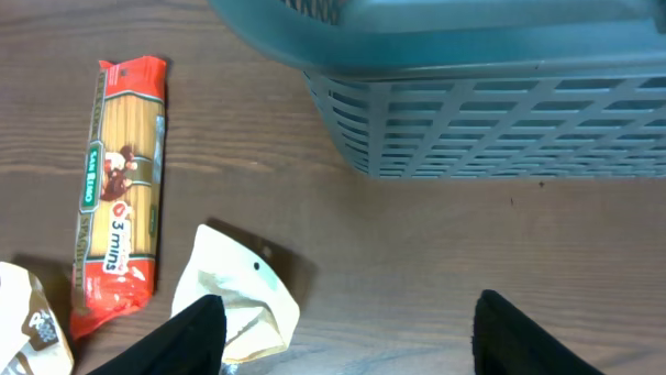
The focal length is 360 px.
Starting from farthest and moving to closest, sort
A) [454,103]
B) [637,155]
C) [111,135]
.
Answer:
[111,135]
[637,155]
[454,103]

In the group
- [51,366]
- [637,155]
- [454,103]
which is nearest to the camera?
[454,103]

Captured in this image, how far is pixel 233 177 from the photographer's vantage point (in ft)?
1.31

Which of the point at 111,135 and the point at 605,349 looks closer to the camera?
the point at 605,349

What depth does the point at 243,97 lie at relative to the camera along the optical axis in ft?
1.40

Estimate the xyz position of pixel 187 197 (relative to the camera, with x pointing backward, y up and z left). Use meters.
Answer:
(-0.397, -0.011, 0.163)

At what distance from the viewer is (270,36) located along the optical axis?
131 millimetres

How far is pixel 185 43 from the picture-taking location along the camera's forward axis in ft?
1.49

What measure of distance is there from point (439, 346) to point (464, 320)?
0.04 meters

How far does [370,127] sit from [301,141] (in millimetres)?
208

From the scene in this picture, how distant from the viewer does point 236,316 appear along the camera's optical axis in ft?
1.05

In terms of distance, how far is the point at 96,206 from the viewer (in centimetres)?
36.5

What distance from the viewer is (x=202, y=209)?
0.39 metres

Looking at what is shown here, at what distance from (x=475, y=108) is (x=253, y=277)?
253 millimetres

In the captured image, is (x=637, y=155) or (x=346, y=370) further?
(x=346, y=370)

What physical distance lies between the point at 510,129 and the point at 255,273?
0.25 metres

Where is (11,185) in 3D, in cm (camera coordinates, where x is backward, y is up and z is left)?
(-41.2, 0.3, 37.8)

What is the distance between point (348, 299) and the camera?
0.36 meters

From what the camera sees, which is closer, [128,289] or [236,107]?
[128,289]

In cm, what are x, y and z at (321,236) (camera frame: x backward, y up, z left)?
(-37.7, -5.2, 1.2)

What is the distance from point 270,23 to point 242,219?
281 millimetres

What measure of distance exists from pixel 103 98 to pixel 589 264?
54.7 cm

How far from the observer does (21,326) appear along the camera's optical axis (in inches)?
14.22
